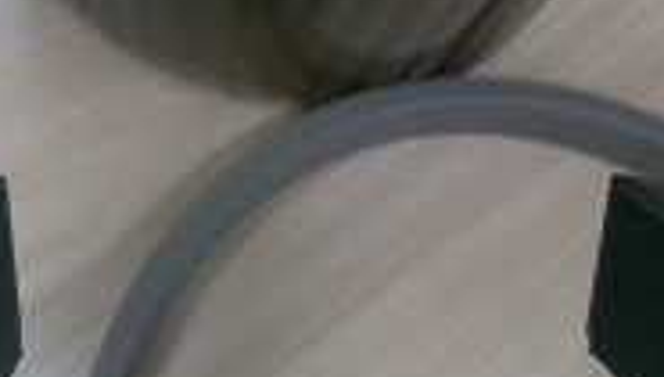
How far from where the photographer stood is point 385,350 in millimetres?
184

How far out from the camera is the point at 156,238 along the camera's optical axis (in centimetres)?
18.0

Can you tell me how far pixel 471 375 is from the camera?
0.187m

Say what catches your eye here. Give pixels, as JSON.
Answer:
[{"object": "ring", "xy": [224, 210]}]

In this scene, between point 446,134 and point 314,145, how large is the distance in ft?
0.143

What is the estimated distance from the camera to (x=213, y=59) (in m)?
0.192

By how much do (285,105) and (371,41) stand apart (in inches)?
1.25

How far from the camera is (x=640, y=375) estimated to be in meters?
0.098

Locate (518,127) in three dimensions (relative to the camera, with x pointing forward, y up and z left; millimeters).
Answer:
(217, 17, -49)

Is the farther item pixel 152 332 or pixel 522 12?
pixel 522 12

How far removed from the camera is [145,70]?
0.200 metres

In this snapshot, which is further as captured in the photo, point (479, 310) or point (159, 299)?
point (479, 310)

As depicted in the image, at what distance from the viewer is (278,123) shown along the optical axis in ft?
0.666

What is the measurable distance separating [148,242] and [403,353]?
0.212 feet

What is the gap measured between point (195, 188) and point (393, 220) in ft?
0.164

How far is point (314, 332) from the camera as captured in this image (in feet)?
0.594

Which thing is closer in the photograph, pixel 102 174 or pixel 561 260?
pixel 102 174

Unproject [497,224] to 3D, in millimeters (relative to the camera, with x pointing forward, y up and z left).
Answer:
(207, -9, -41)
